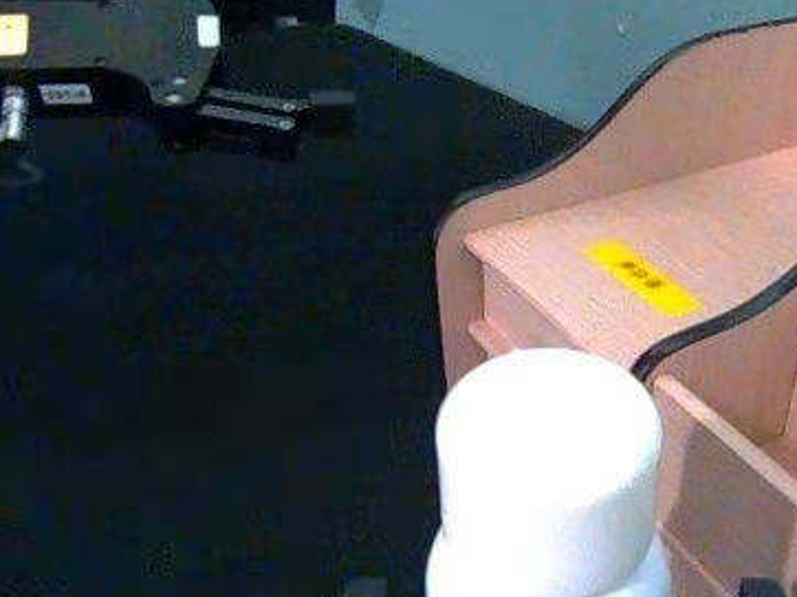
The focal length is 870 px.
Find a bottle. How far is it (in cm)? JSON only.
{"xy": [544, 571], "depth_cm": 13.1}
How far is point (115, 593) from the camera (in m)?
0.286
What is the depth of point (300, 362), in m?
0.391
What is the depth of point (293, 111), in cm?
33.6
